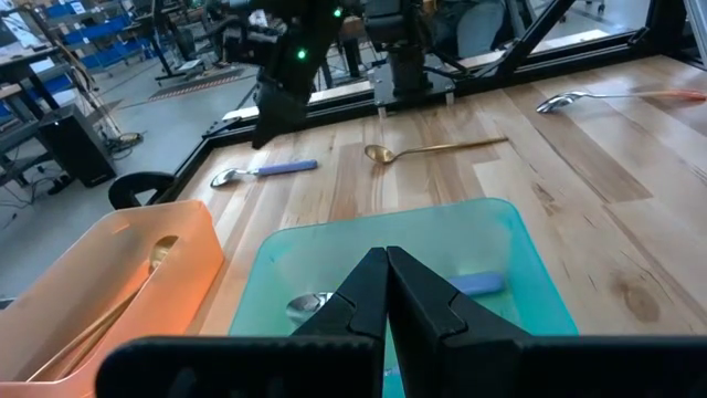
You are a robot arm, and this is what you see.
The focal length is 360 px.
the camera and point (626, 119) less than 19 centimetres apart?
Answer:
No
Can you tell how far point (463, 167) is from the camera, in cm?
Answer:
Close to 40.5 centimetres.
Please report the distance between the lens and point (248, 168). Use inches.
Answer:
Close to 21.1 inches.
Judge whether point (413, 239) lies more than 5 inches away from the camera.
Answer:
Yes
